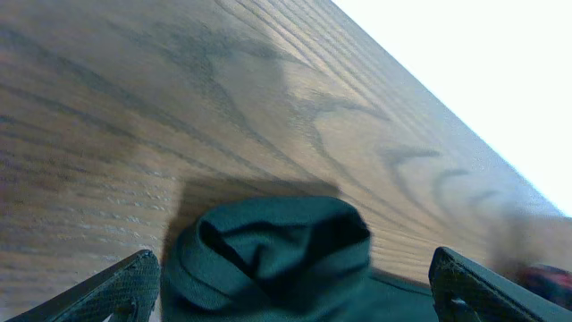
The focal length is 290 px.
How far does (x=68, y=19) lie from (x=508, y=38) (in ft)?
1.029

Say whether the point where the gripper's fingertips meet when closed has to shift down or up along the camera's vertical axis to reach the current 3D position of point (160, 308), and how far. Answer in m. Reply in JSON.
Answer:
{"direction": "down", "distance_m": 0.040}

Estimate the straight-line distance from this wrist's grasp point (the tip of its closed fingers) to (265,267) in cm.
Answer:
8.2

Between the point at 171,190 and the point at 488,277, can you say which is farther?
the point at 171,190

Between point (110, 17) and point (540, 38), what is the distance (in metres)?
0.316

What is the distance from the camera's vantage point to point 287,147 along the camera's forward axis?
0.648 ft

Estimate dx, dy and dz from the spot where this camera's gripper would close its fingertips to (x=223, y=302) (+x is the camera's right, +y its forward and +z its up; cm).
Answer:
(-3.2, 5.3, -3.9)

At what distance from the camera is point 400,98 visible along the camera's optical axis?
28.7 centimetres

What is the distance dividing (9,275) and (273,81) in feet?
0.526

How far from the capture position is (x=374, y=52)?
0.263 meters

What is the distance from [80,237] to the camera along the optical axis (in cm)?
12.6

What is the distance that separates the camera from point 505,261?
466mm

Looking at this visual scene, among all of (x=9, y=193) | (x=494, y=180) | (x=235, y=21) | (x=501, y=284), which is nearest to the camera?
(x=501, y=284)

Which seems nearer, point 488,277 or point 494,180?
point 488,277

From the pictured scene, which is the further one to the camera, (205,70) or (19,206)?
(205,70)

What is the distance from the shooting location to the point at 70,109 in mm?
125

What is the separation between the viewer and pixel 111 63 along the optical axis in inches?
5.32

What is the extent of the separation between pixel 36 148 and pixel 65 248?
44 mm

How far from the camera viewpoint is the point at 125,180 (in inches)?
5.40

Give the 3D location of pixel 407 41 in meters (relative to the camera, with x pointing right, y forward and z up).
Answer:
(0.110, 0.267, 0.111)

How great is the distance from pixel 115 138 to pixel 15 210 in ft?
0.151

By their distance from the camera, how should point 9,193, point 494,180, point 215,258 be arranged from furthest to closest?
1. point 494,180
2. point 215,258
3. point 9,193

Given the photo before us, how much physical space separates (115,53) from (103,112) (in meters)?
0.029

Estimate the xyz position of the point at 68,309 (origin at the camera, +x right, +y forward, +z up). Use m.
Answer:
(-0.049, 0.064, -0.033)

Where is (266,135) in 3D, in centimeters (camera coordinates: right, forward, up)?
(-1.4, 18.8, 1.7)

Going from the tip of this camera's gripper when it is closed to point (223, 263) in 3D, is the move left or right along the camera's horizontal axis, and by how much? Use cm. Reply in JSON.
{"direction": "left", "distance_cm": 3.2}

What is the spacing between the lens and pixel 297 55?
0.206 m
